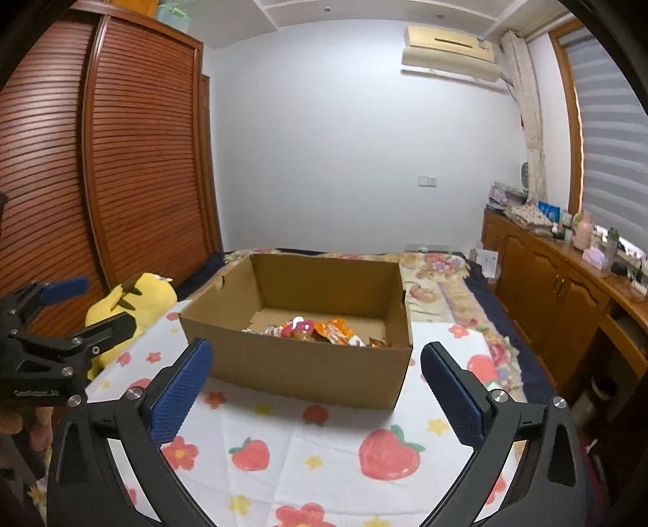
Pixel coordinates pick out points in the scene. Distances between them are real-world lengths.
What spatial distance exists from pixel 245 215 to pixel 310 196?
675 millimetres

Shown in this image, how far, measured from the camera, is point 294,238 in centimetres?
232.5

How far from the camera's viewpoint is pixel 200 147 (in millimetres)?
1146

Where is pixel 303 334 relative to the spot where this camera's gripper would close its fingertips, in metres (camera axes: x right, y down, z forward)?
(-0.024, 0.073, 0.279)

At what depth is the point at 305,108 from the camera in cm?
180.9

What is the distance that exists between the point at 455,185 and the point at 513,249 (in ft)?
2.52

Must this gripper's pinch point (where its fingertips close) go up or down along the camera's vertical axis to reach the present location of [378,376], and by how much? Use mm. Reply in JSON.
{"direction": "down", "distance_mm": 89}

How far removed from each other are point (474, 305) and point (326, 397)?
94.3cm

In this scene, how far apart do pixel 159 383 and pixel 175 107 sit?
132.9 cm

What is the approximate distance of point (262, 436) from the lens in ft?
0.86

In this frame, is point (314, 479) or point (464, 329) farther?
point (464, 329)

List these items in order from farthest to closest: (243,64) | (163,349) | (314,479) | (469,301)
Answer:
1. (243,64)
2. (469,301)
3. (163,349)
4. (314,479)

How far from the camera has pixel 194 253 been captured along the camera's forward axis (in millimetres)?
1216

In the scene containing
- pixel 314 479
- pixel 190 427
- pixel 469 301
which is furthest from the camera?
pixel 469 301

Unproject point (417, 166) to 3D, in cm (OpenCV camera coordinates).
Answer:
(84.5, -86.2, 185.4)

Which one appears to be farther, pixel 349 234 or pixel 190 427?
pixel 349 234

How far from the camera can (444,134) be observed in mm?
1687

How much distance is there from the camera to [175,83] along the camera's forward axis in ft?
2.71

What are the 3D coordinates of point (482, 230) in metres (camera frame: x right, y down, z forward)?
(1.542, -0.355, 1.941)

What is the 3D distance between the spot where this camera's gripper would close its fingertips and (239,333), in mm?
181

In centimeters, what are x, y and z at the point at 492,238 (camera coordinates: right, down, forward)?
(150.3, -25.3, 174.5)

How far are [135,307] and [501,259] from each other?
2.27m

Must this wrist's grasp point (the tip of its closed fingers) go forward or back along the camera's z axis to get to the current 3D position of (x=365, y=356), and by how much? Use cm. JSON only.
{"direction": "forward", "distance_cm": 12.5}

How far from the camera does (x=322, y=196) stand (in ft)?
6.94

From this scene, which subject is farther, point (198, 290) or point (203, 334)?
point (198, 290)

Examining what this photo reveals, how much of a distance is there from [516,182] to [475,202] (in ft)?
1.74

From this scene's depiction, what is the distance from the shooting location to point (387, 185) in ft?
6.48
